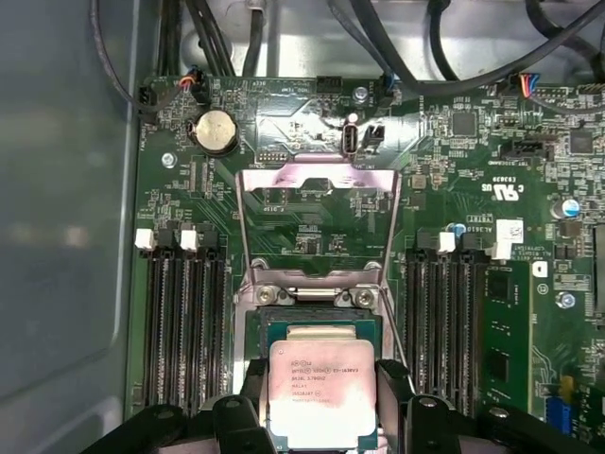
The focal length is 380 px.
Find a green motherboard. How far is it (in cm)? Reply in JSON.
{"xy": [498, 314], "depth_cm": 16.2}
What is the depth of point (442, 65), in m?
0.192
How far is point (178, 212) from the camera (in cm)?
18.6
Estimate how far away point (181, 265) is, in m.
0.180
